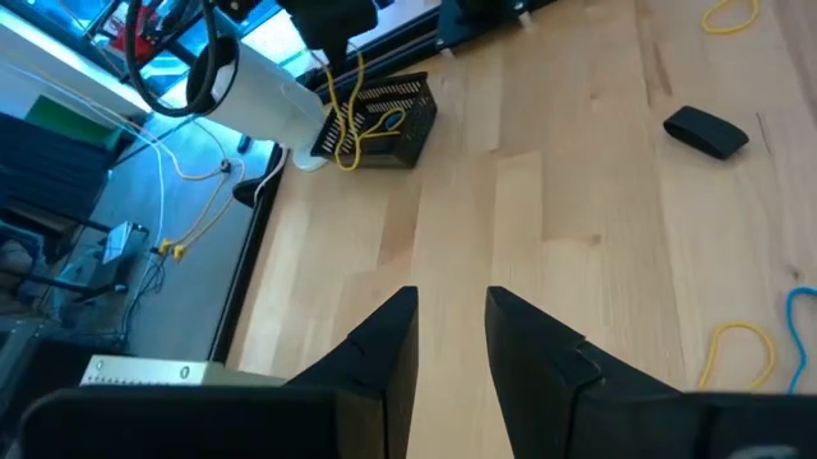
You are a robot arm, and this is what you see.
Longest side of the black clip at (x=706, y=131) — how long? Roughly is fine.
=> The longest visible dimension of the black clip at (x=706, y=131) is 52 millimetres.
Checking: how far is the black clip at (x=706, y=131) from my camera right now? Roughly is fine.
=> The estimated depth of the black clip at (x=706, y=131) from the camera is 301 millimetres.
